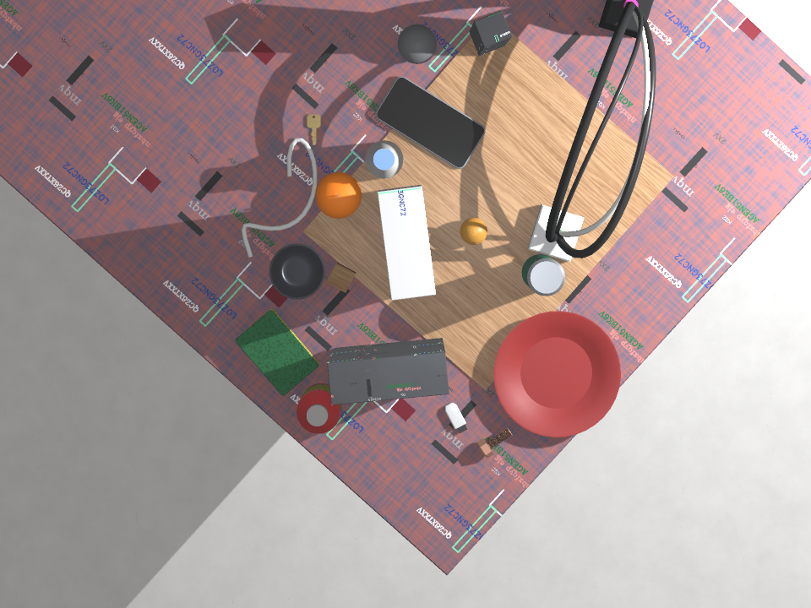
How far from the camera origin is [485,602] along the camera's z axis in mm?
3754

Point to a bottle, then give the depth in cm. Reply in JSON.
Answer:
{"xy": [318, 409], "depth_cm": 269.6}

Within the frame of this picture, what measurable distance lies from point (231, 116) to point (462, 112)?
337 millimetres

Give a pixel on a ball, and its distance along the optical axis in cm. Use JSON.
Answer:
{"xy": [416, 44], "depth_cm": 273.6}

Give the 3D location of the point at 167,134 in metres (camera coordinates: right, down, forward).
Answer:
(-0.346, -0.247, 2.802)

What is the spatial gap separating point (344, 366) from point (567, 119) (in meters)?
0.51

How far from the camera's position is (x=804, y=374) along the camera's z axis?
12.212 ft

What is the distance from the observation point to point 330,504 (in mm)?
3740

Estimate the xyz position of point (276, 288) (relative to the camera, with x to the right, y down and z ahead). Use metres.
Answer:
(-0.187, -0.023, 2.799)

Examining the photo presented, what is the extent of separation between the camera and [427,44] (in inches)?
107.86

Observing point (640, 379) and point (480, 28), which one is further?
point (640, 379)

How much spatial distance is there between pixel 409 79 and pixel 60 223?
55.1 centimetres

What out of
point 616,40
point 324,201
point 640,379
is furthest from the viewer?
point 640,379

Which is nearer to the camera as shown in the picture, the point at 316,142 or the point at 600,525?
the point at 316,142

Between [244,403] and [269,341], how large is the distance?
946mm

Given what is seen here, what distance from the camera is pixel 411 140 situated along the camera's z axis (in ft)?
9.16

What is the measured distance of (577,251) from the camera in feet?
8.95

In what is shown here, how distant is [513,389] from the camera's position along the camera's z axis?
2814mm

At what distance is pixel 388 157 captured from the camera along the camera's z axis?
8.767 feet
